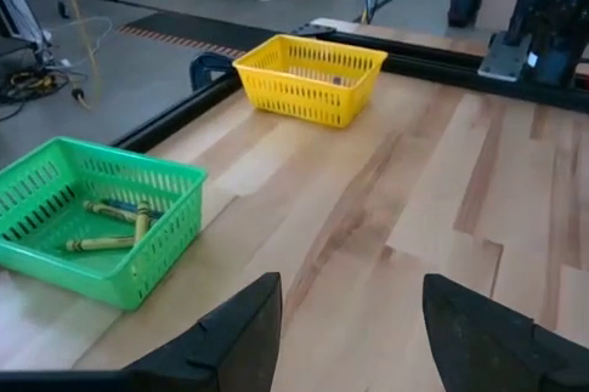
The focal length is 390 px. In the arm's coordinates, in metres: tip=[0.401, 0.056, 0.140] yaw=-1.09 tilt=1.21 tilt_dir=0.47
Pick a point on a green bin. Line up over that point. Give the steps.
Green bin: pixel (72, 231)
Where the gripper would land: below the image
Offset right in the image ≈ -0.214 m
Offset up in the image ≈ 0.172 m
Image right, in the arm's axes = (cos(yaw), sin(yaw)) = (cos(-1.09), sin(-1.09)) = (0.462, -0.887)
Image up, in the arm's axes = (-sin(yaw), cos(yaw)) = (0.887, 0.462)
Move = offset right × image right + offset up × image up = -0.214 × (0.462, -0.887) + 0.172 × (0.887, 0.462) = (0.054, 0.269) m
Goal = tip + move = (0.401, 0.056) + (0.054, 0.269) = (0.455, 0.325) m
Distance to move = √(0.054² + 0.269²) = 0.274 m
Lined up before moving (within 0.02 m)? 0.274 ≥ 0.02, so no
